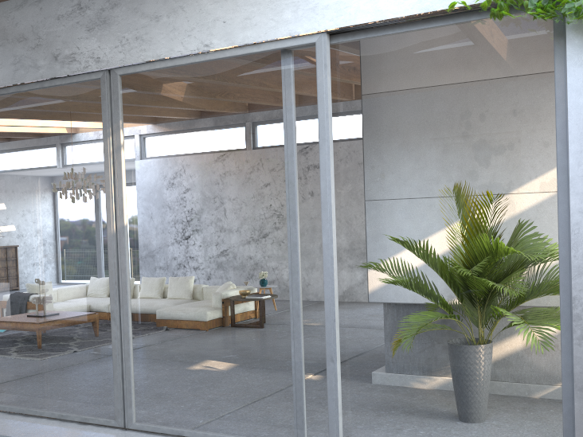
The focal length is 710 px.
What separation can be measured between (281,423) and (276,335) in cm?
60

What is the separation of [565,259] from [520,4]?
4.64 feet

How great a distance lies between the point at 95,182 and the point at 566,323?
11.7ft

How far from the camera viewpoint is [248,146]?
4811 mm

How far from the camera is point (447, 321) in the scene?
4215mm

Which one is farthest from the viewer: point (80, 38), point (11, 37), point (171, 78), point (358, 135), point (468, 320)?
point (11, 37)

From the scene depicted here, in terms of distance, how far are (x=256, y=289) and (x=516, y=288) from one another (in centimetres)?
173

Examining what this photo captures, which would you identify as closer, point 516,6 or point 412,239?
point 516,6

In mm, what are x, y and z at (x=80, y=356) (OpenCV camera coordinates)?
(-1670, 1092, 5634)

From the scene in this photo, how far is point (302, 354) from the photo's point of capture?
4.62 m

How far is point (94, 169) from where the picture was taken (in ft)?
18.1

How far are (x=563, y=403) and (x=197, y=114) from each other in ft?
9.95

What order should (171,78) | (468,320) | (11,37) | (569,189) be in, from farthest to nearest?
(11,37) → (171,78) → (468,320) → (569,189)

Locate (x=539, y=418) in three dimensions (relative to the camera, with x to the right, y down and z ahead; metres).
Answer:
(1.42, 1.14, 3.95)

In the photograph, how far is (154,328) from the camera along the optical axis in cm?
524

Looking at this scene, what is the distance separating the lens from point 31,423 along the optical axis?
568cm

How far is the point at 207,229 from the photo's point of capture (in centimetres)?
499

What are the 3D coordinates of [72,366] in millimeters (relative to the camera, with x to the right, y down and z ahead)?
(-1740, 1183, 5678)

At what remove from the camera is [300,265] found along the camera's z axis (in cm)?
462

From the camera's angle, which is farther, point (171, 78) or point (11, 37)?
point (11, 37)

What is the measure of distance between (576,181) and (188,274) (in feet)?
8.86

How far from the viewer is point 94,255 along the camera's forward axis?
5.54m

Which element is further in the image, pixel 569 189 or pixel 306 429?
pixel 306 429
